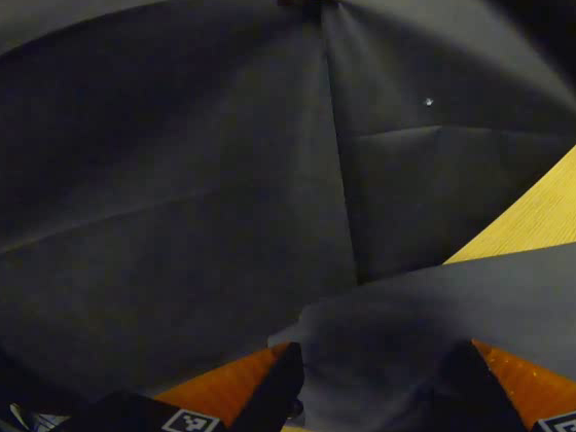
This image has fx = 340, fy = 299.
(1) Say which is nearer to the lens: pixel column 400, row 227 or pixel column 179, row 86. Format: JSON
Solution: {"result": "pixel column 179, row 86"}
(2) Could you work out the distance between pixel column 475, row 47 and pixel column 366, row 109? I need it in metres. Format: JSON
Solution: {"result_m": 0.219}
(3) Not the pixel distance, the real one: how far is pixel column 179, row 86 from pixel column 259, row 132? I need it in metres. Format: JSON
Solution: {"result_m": 0.150}
